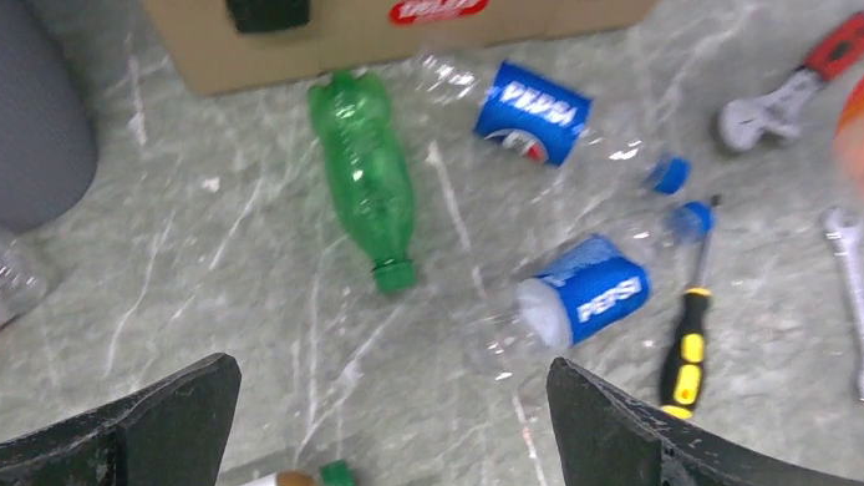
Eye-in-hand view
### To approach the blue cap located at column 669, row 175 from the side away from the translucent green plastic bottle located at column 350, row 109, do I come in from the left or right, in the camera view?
right

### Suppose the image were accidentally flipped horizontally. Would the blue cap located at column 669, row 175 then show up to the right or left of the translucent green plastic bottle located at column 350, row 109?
left

